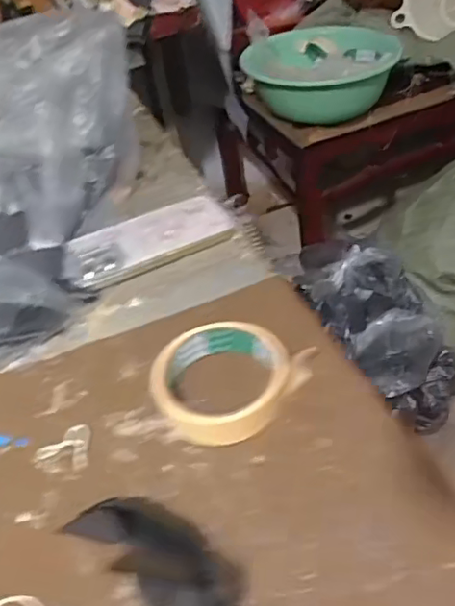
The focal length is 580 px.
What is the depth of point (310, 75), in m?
1.160
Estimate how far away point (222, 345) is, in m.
0.399
